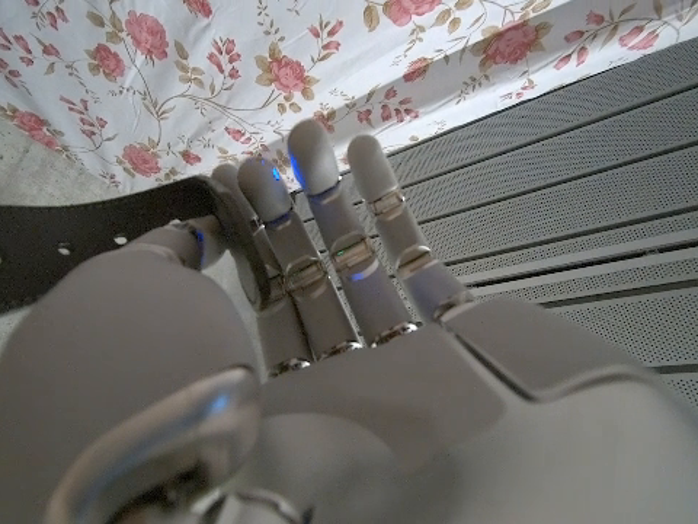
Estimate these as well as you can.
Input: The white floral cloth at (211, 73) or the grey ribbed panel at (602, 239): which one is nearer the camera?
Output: white floral cloth
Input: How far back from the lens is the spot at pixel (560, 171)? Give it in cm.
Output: 124.6
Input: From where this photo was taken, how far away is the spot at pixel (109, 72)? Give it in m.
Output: 0.492
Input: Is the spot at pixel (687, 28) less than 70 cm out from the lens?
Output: Yes
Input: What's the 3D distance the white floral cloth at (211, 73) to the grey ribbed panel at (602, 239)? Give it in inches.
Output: 46.4
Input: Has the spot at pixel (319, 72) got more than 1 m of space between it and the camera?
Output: No
